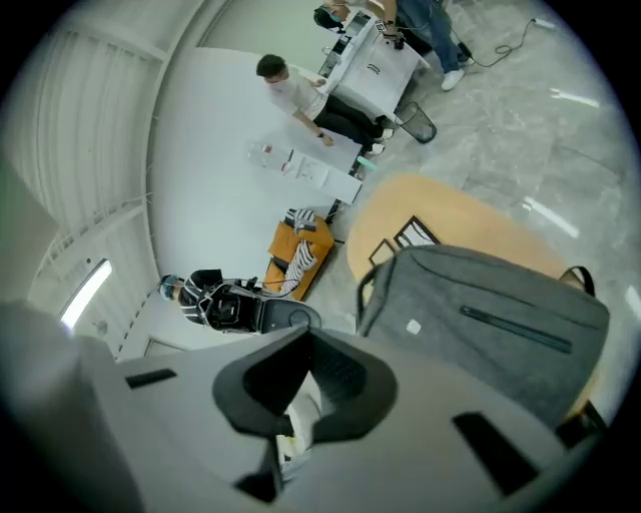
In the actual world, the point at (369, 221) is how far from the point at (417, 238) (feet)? 0.9 ft
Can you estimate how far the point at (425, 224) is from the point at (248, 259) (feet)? 7.3 ft
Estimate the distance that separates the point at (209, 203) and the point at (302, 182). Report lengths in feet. 4.0 ft
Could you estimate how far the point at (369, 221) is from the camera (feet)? 2.1 ft
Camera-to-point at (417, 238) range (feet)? 1.3 ft
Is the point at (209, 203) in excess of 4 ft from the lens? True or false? true
